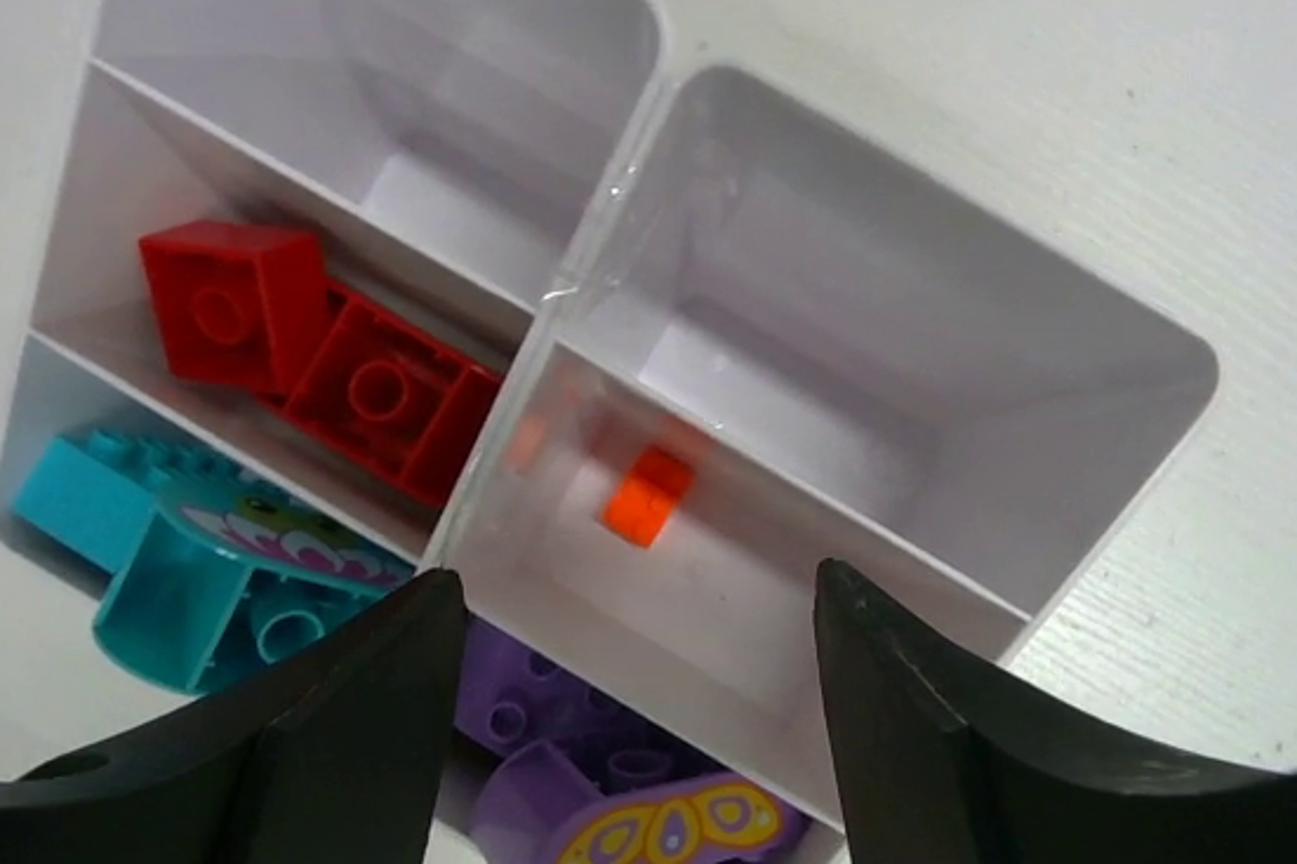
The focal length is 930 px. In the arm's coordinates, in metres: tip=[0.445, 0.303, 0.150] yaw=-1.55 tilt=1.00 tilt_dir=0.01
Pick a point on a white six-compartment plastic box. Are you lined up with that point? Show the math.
White six-compartment plastic box: pixel (704, 271)
Going straight down, the gripper lands at: (648, 585)
Gap right in the picture: about 0.016 m
Gap up in the picture: about 0.081 m
Picture right, in the arm's axes = (cos(yaw), sin(yaw)) = (cos(-1.55), sin(-1.55)) = (0.021, -1.000)
Picture up, in the arm's axes = (-sin(yaw), cos(yaw)) = (1.000, 0.021)
Move = gap right * picture right + gap up * picture up = 0.016 * (0.021, -1.000) + 0.081 * (1.000, 0.021) = (0.081, -0.014) m
New position = tip + move = (0.445, 0.303) + (0.081, -0.014) = (0.526, 0.289) m
Length of the move = sqrt(0.081^2 + (-0.014)^2) = 0.082 m
Lined up (within 0.02 m)? 0.082 >= 0.02, so no
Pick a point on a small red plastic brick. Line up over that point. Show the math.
Small red plastic brick: pixel (238, 288)
Going straight down, the gripper lands at: (648, 585)
Gap right in the picture: about -0.085 m
Gap up in the picture: about 0.063 m
Picture right, in the arm's axes = (cos(yaw), sin(yaw)) = (cos(-1.55), sin(-1.55)) = (0.021, -1.000)
Picture up, in the arm's axes = (-sin(yaw), cos(yaw)) = (1.000, 0.021)
Move = gap right * picture right + gap up * picture up = -0.085 * (0.021, -1.000) + 0.063 * (1.000, 0.021) = (0.061, 0.086) m
New position = tip + move = (0.445, 0.303) + (0.061, 0.086) = (0.506, 0.389) m
Length of the move = sqrt(0.061^2 + 0.086^2) = 0.105 m
Lined up before moving (within 0.02 m)? 0.105 >= 0.02, so no
